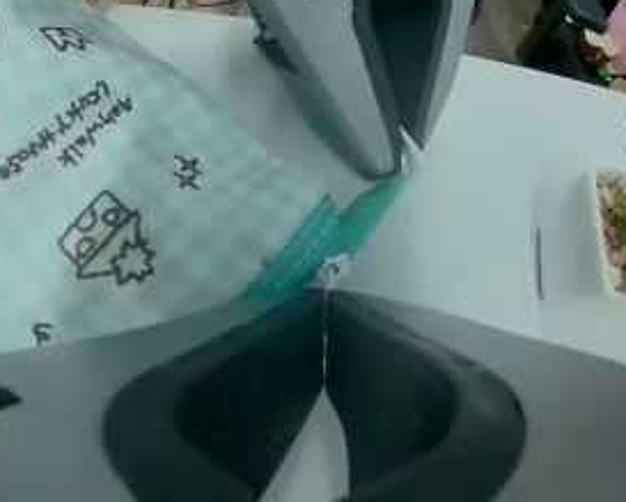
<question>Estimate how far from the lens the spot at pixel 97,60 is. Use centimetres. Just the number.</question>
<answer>10</answer>
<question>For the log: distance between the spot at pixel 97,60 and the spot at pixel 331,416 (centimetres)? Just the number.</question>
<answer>15</answer>
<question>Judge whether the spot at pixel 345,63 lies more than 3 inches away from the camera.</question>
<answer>yes</answer>
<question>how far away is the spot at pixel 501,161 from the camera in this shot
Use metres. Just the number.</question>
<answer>0.16</answer>
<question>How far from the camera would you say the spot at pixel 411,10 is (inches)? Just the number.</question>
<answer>4</answer>
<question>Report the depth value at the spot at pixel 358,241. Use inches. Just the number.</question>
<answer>5</answer>
